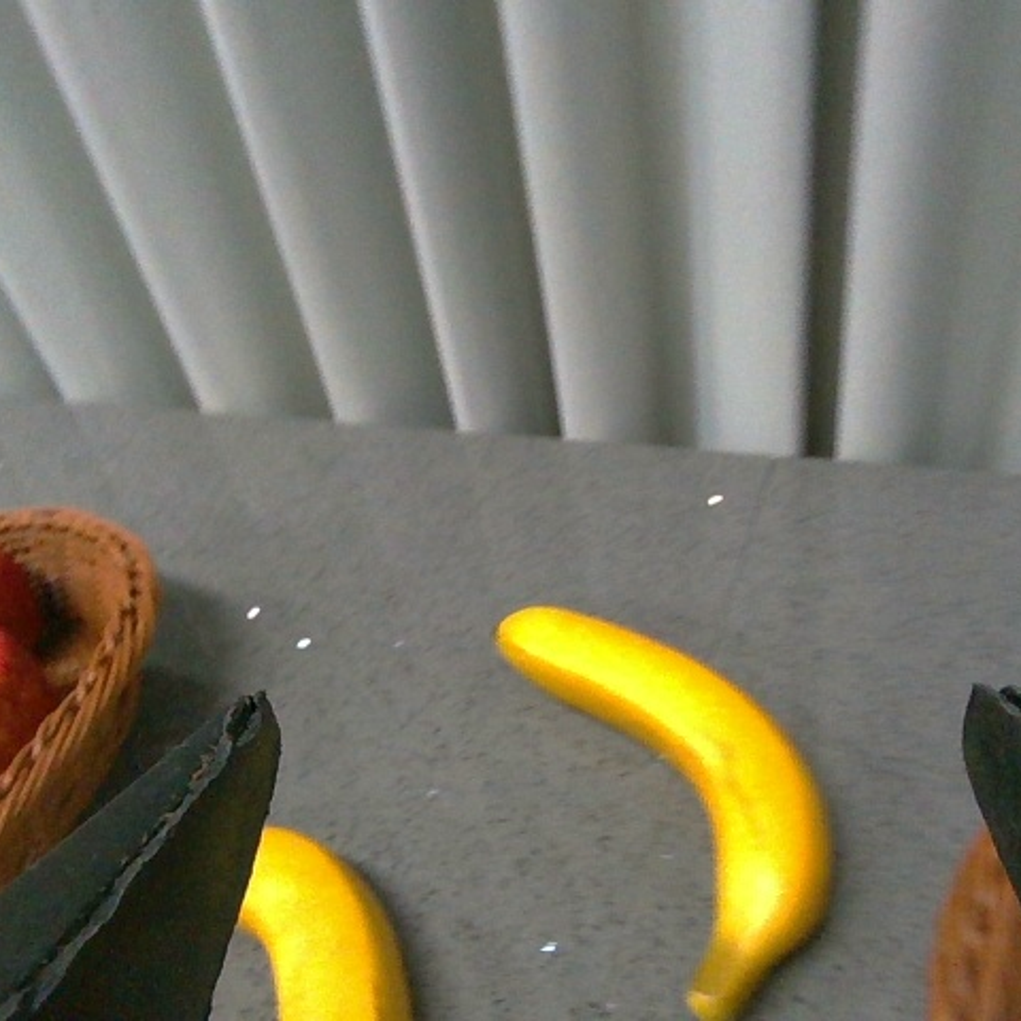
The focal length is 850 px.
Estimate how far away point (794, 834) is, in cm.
27.7
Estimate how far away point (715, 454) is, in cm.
54.0
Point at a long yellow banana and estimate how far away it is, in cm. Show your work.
Position in the image: (313, 913)
Endpoints: (269, 953), (380, 905)
Apparent size = √((380 − 269)² + (953 − 905)²) = 121 px
Physical size ≈ 3.8 cm
Distance = focal length × physical size / apparent size = 850 × 3.8 / 121 = 26.7 cm
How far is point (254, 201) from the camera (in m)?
0.577
